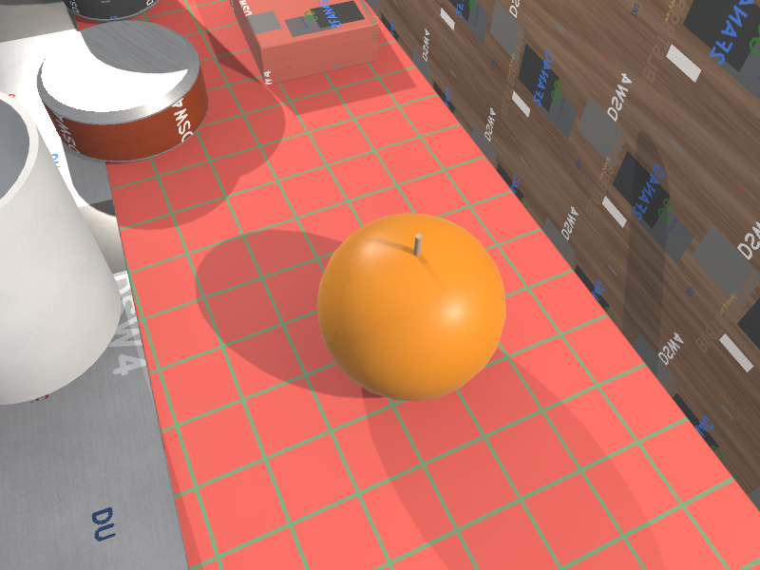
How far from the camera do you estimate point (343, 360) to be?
0.852 ft

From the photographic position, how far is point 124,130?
34.4 centimetres

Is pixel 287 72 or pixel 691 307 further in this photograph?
pixel 691 307

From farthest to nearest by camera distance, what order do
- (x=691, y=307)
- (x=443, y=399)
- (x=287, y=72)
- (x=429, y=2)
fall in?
1. (x=429, y=2)
2. (x=691, y=307)
3. (x=287, y=72)
4. (x=443, y=399)

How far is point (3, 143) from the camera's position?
10.67 inches

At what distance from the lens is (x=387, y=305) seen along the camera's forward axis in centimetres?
24.2

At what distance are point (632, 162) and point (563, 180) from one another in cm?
10.9

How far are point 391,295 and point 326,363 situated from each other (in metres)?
0.073

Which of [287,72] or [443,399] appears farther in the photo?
[287,72]

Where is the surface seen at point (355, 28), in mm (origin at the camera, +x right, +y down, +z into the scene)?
(-14, -152, 402)

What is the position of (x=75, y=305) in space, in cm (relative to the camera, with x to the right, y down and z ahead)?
(-12.2, 0.8, 26.9)

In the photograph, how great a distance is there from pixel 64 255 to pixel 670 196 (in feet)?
1.533

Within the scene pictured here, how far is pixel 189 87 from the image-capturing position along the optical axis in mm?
356

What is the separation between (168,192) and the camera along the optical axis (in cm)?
35.8

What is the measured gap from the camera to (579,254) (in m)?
0.704

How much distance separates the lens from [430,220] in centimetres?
26.5

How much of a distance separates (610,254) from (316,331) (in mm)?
428

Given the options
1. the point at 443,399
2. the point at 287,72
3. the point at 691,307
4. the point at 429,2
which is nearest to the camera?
the point at 443,399

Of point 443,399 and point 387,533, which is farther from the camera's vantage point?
point 443,399

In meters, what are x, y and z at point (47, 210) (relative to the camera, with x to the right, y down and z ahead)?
(-0.118, -0.026, 0.239)

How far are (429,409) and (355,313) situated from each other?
0.224ft

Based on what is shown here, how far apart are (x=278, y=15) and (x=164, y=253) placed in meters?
0.169

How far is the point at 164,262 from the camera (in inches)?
13.07
